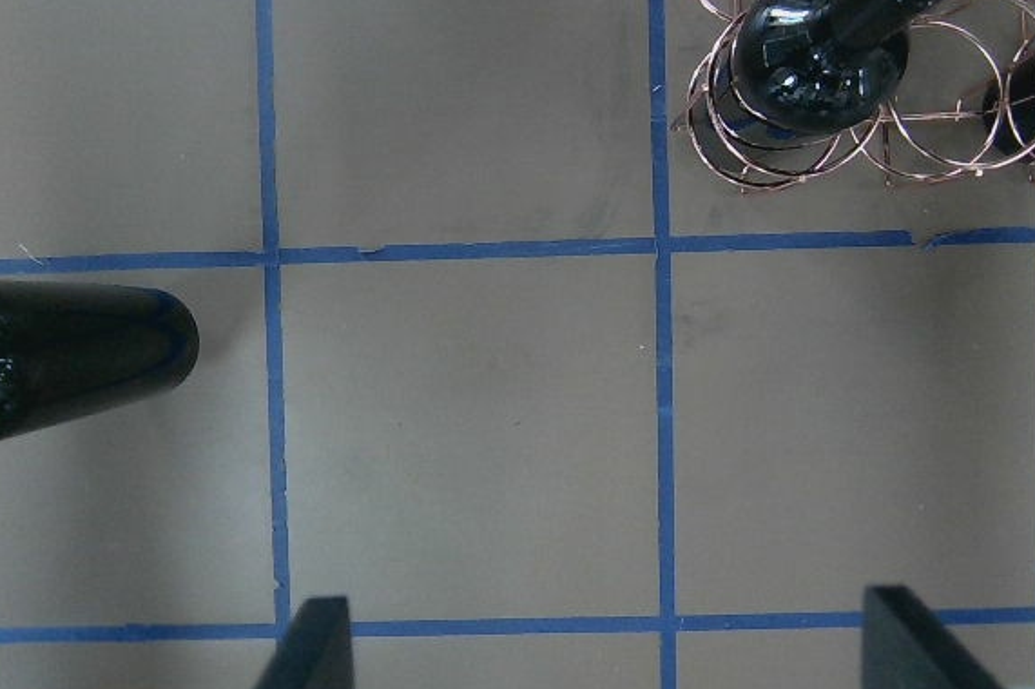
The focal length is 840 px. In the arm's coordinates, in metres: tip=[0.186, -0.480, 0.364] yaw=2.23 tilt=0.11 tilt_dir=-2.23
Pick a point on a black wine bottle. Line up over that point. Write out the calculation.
Black wine bottle: pixel (49, 354)
Spot straight below the gripper: (576, 398)
Gap right in the image ≈ -0.232 m
Gap up in the image ≈ 0.040 m
Image right, in the arm's axes = (cos(yaw), sin(yaw)) = (cos(2.23), sin(2.23)) = (-0.612, 0.790)
Image up, in the arm's axes = (-sin(yaw), cos(yaw)) = (-0.790, -0.612)
Move = gap right * image right + gap up * image up = -0.232 * (-0.612, 0.790) + 0.040 * (-0.790, -0.612) = (0.110, -0.208) m
New position = tip + move = (0.186, -0.480) + (0.110, -0.208) = (0.296, -0.688) m
Distance to move = sqrt(0.110^2 + (-0.208)^2) = 0.235 m
Lined up before moving (within 0.02 m)? 0.235 >= 0.02, so no
